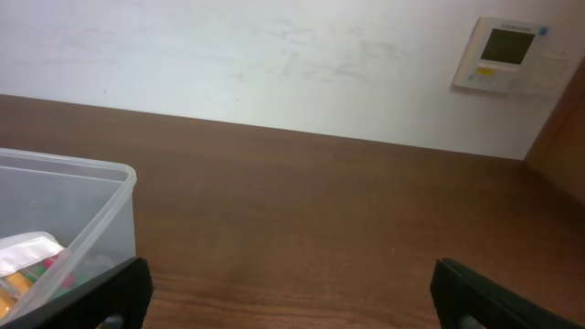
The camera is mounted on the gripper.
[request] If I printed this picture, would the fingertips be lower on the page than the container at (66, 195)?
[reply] Yes.
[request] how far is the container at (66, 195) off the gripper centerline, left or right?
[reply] Should be 20.6 cm to the left.
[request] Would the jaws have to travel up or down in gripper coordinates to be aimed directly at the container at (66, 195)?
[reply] The gripper should go down.
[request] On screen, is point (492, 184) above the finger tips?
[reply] Yes.
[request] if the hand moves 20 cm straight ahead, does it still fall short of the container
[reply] no
